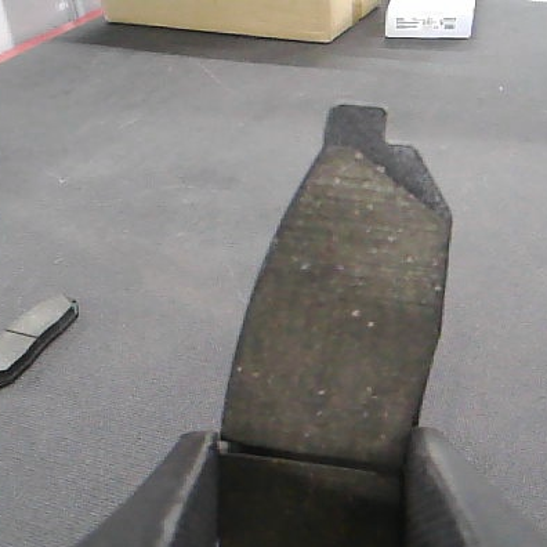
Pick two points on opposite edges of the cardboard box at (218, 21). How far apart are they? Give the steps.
Physical size ≈ 46.3 cm
Edge pixels: (109, 21), (358, 21)
Apparent size = 358 - 109 = 249 px
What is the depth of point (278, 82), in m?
1.009
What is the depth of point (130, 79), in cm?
104.4
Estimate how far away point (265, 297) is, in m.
0.118
